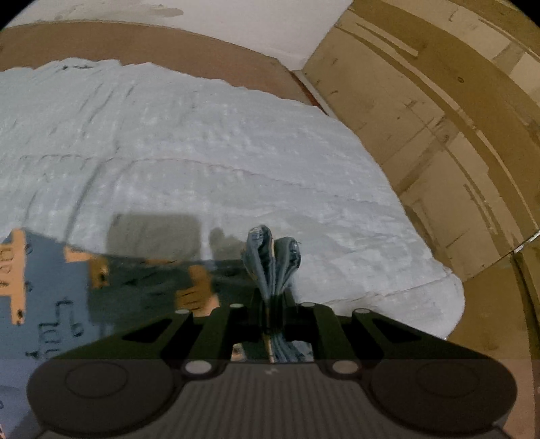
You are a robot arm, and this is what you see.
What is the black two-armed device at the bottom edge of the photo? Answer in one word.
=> Gripper
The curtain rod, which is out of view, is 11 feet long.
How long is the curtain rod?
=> The curtain rod is 11 feet long.
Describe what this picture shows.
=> A black gripper reaches towards a crumpled bluish-grey cloth on a pale printed cover with dark blue and orange areas, with brown surfaces around it.
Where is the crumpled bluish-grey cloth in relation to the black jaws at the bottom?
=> The crumpled cloth is between and just above the black jaws.
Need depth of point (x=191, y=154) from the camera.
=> 31.8 cm
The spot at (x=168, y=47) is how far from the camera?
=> 64.7 cm
